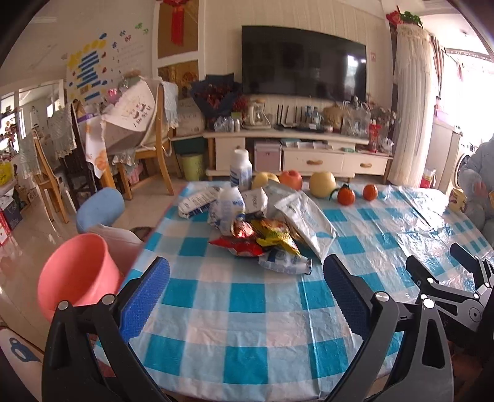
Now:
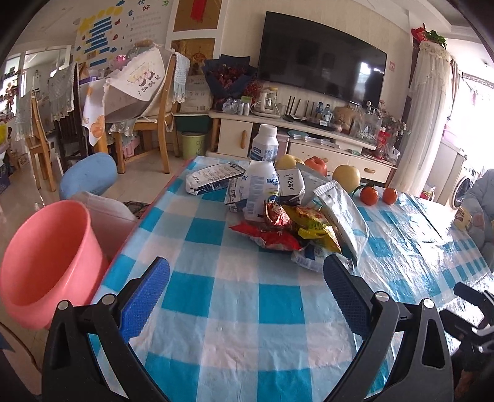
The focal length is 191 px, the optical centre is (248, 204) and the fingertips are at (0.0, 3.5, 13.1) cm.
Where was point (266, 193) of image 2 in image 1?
[234, 213]
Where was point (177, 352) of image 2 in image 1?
[170, 333]
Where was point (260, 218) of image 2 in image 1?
[232, 233]
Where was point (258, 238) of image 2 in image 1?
[231, 248]
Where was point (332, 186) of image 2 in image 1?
[296, 197]
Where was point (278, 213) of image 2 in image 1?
[242, 228]
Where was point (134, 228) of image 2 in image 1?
[140, 250]
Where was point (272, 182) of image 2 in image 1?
[237, 204]
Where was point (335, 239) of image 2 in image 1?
[292, 244]
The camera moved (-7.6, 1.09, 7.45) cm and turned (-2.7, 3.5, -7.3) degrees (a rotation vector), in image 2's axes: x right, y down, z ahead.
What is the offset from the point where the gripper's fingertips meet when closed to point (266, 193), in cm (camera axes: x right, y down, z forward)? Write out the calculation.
In image 1: (234, 213)
Lens distortion: small
Without the rotation = (234, 213) rotated by (2.7, -3.5, 7.3) degrees = (222, 201)
Parallax in x = 222 - 266 = -44 px
Pixels from centre = 222 - 248 = -26 px
Depth = (focal length * move right - pixels from centre * move ahead) / parallax = (191 * (-7.6) - (-26) * 7.45) / (-44) = (-1451.6 - (-193.7)) / (-44) = -1257.9 / (-44) = 28.6 cm
Right of the camera = (x - centre x) * depth / focal length = (266 - 248) * 28.6 / 191 = 2.7 cm
Down from the camera = (y - centre y) * depth / focal length = (193 - 204) * 28.6 / 191 = -1.6 cm
Offset = (right, down, depth) - fingertips = (2.7, -1.6, 28.6) - (0.0, 3.5, 13.1) = (2.7, -5.1, 15.5) cm
Between the fingers? no
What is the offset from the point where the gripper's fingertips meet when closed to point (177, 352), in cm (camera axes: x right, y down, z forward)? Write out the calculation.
In image 1: (170, 333)
Lens distortion: too large to triangulate
Depth by eye ~ 13.8 cm
Right of the camera ~ -7.2 cm
Down from the camera ~ 14.9 cm
Offset = (right, down, depth) - fingertips = (-7.2, 14.9, 13.8) - (0.0, 3.5, 13.1) = (-7.2, 11.4, 0.7) cm
Between the fingers? no
